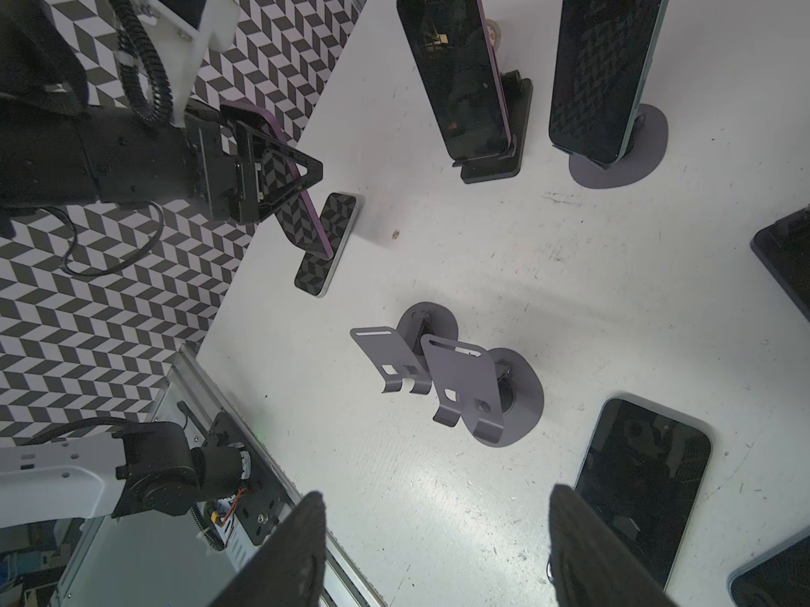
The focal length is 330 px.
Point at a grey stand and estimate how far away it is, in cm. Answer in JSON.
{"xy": [487, 384], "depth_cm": 23.5}
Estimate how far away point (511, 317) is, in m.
0.333
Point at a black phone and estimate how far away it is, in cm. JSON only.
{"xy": [443, 26], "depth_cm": 27.8}
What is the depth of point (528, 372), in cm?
31.1
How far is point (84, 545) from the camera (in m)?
0.642
